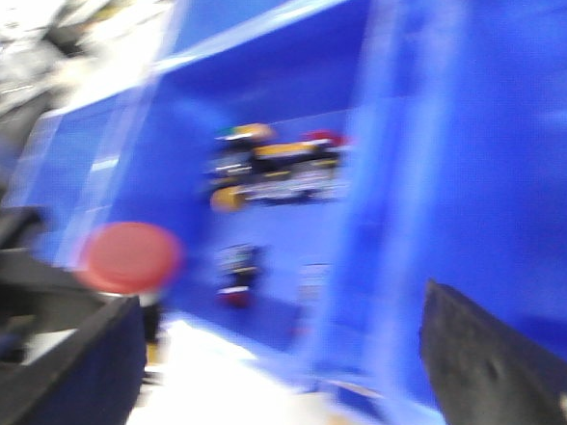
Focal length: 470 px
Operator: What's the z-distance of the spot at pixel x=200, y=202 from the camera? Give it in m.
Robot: Approximately 0.72 meters
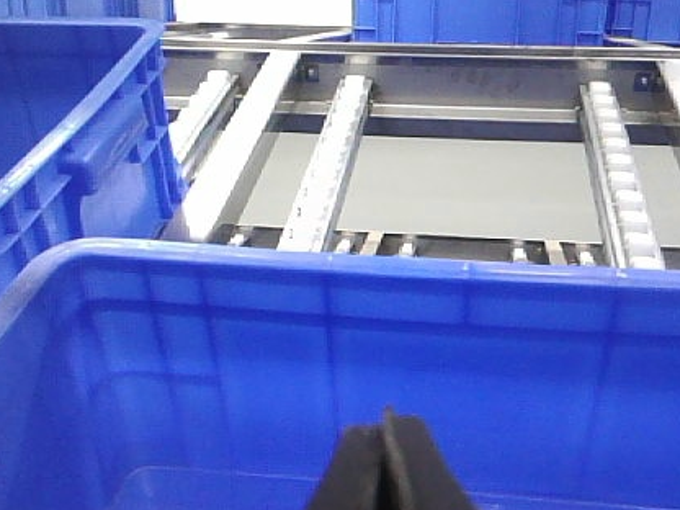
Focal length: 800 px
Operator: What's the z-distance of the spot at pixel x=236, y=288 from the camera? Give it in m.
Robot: Approximately 0.41 meters
